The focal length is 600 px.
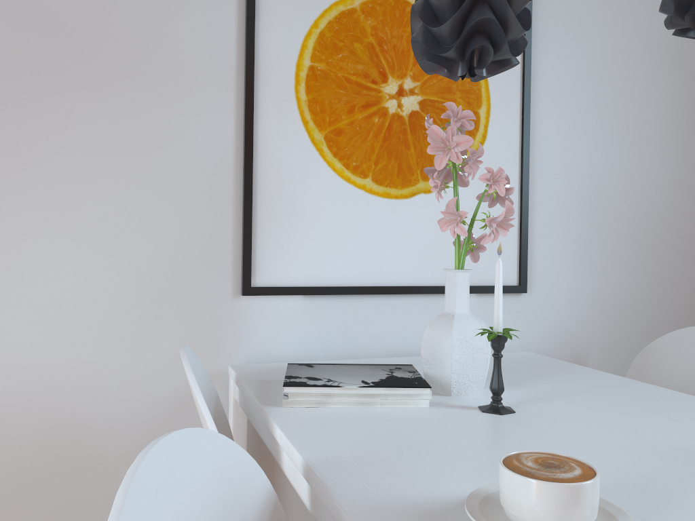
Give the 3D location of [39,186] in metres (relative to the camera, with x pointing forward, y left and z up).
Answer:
(1.31, 0.63, 0.15)

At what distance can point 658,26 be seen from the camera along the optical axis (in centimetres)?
183

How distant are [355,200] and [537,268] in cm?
58

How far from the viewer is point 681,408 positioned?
1.08 metres

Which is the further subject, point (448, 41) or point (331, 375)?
point (331, 375)

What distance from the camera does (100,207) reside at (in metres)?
1.35

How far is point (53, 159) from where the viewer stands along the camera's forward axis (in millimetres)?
1322

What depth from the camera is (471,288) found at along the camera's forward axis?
1629mm

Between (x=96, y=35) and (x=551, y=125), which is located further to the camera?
(x=551, y=125)

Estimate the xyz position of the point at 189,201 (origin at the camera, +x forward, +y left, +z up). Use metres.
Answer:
(1.41, 0.33, 0.12)

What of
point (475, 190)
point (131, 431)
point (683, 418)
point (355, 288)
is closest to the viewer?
point (683, 418)

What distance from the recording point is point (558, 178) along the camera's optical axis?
1731 millimetres

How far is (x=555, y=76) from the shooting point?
172 cm

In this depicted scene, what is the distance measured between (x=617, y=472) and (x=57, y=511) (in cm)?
116

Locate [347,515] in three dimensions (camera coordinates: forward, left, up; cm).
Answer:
(63, -2, -27)

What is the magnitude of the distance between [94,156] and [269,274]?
48 centimetres

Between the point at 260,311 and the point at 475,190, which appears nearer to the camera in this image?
the point at 260,311

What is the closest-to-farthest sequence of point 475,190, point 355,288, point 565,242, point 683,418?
point 683,418 → point 355,288 → point 475,190 → point 565,242

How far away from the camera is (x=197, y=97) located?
4.64 ft

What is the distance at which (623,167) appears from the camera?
1.80 meters

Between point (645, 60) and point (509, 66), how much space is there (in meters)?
1.20

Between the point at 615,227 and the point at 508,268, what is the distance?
40 centimetres

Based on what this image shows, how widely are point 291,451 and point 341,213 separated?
0.78 meters
